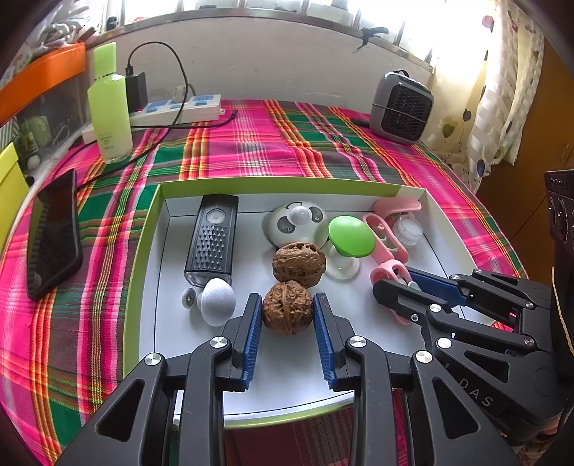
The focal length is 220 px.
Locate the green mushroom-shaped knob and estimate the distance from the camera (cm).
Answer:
(351, 237), 13.3 cm

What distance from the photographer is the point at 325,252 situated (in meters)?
0.15

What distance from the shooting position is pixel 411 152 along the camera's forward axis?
34.6 cm

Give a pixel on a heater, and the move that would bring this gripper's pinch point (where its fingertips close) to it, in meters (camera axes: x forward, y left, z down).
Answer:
(400, 108), offset (0.166, -0.199, -0.273)

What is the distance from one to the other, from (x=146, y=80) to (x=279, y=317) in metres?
0.55

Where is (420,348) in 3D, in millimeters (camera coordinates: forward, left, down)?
(124, -95, 75)

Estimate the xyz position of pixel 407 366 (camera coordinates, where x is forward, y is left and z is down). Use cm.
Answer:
(6.4, -4.4, 4.6)

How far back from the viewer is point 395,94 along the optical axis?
27.9 cm

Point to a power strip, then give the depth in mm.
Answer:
(176,108), 259 mm

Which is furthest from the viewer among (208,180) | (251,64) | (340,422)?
(251,64)

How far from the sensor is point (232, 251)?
12.5 cm

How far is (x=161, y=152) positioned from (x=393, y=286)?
0.889 ft

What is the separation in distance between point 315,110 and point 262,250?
36.4cm

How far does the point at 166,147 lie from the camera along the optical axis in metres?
0.23

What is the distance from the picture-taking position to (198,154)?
21.9 centimetres

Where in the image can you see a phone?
(54, 233)

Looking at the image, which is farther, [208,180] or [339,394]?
[208,180]

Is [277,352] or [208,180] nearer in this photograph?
[277,352]

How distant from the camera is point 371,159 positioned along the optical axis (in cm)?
26.9

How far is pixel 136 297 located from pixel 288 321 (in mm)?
79

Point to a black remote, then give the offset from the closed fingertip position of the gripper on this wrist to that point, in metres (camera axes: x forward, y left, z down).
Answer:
(212, 240), offset (-0.005, 0.044, -0.037)

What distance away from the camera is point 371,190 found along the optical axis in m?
0.18

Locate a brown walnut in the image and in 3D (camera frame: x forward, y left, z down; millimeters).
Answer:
(288, 315), at (106, -1, 36)
